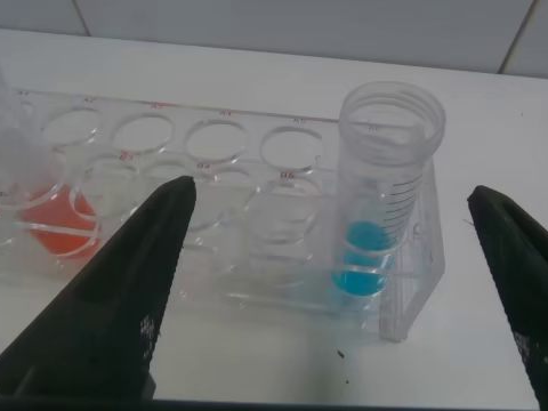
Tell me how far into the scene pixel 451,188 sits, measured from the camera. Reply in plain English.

About 244mm from the camera.

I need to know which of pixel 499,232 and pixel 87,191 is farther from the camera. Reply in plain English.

I'd go with pixel 87,191.

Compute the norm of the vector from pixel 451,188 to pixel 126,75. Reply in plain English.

Roughly 290mm.

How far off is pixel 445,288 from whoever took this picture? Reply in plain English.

I'd say 200mm.

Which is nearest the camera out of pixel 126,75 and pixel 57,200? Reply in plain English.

Pixel 57,200, it seems.

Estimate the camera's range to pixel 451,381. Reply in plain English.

About 170mm.

